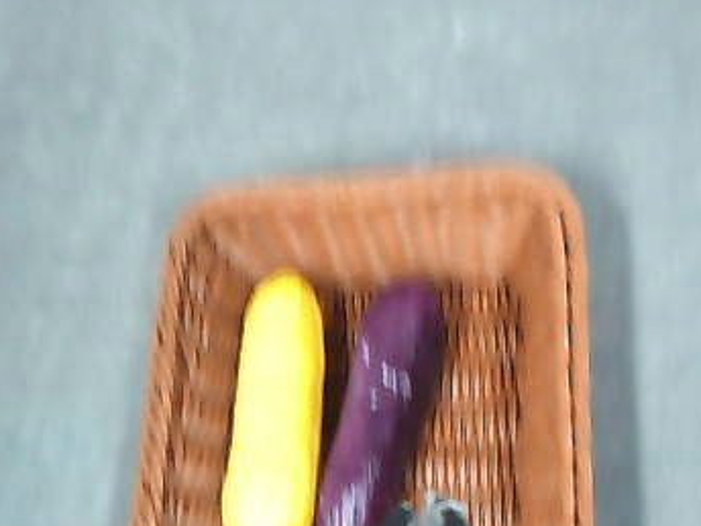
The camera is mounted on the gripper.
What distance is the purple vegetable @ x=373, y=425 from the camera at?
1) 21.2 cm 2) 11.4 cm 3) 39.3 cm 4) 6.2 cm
3
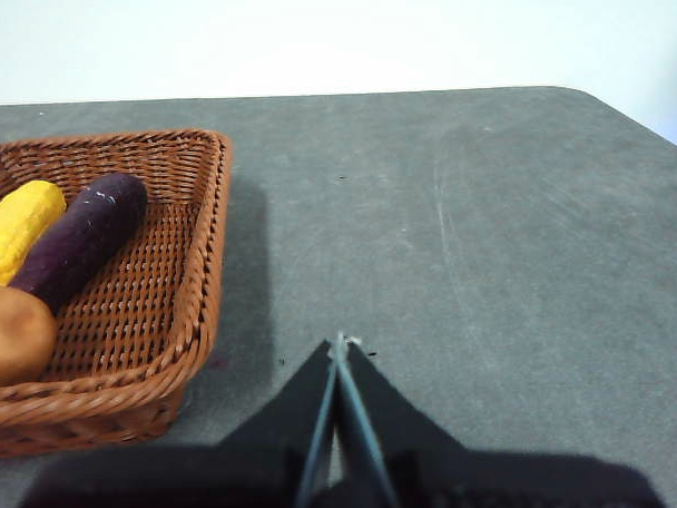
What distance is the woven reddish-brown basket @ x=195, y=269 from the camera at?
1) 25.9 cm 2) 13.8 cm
1
